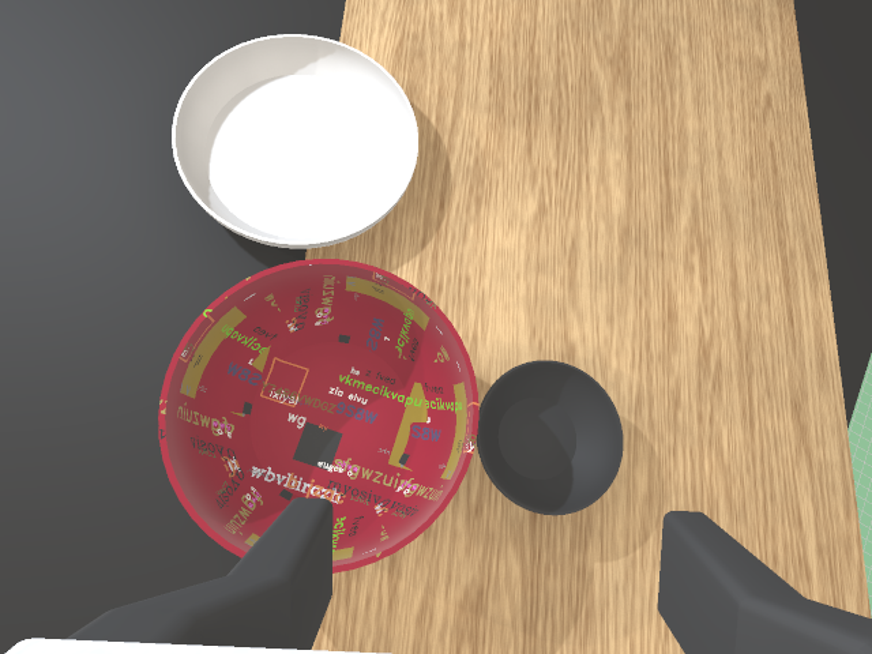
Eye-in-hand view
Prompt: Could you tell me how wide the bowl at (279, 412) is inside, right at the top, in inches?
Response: approximately 5.6 in

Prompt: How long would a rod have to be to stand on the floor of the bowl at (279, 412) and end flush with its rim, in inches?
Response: approximately 2.5 in

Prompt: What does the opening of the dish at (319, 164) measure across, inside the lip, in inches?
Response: approximately 5.7 in

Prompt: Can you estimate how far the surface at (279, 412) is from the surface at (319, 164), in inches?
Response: approximately 6.4 in

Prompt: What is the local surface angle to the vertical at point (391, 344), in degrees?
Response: approximately 39 degrees

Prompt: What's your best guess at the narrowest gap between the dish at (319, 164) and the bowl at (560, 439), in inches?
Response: approximately 4.7 in

